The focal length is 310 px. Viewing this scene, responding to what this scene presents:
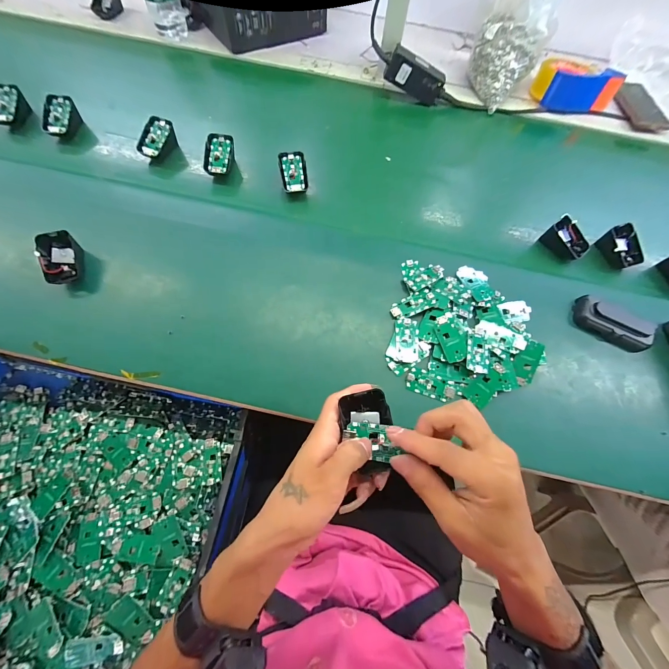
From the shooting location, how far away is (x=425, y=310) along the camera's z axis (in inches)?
17.32

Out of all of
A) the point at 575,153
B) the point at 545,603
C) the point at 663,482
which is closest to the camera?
the point at 545,603

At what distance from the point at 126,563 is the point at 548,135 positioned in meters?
1.131

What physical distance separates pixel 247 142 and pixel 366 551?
1044 mm

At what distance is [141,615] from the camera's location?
396 millimetres

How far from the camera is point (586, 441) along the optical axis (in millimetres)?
419

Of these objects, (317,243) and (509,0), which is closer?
(317,243)

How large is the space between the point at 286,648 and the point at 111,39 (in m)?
1.138

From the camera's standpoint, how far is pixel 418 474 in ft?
0.770

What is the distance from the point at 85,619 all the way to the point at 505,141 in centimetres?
115.7

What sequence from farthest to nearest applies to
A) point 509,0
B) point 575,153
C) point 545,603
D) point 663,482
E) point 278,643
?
point 575,153
point 509,0
point 663,482
point 278,643
point 545,603

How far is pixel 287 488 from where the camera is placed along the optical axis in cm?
23.9

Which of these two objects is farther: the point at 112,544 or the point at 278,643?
the point at 112,544

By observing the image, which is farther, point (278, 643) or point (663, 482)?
point (663, 482)

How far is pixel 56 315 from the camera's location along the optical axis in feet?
1.388

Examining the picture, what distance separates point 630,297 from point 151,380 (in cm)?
72.9

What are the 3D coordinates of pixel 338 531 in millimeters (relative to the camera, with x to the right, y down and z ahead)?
(6, 303, 472)

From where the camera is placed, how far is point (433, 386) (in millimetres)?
413

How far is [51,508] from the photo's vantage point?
1.404 feet

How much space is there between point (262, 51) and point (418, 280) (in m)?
0.654

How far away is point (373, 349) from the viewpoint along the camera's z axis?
42.8cm

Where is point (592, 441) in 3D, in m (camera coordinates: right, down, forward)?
(0.349, 0.145, 0.417)

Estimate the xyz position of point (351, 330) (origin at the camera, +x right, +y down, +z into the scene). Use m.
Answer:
(0.025, -0.006, 0.439)
